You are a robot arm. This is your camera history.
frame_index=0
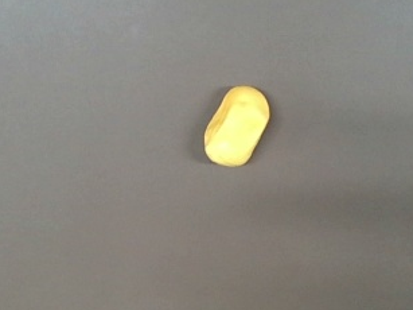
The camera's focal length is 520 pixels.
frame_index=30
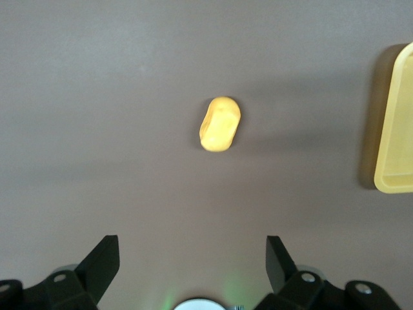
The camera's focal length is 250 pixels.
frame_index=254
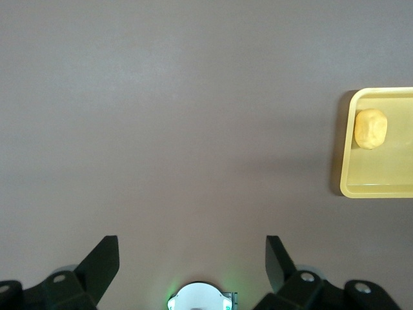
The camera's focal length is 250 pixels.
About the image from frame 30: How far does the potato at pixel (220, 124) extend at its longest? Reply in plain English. The estimated length of the potato at pixel (220, 124) is 9.6 centimetres.
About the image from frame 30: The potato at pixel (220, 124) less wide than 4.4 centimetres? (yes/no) no
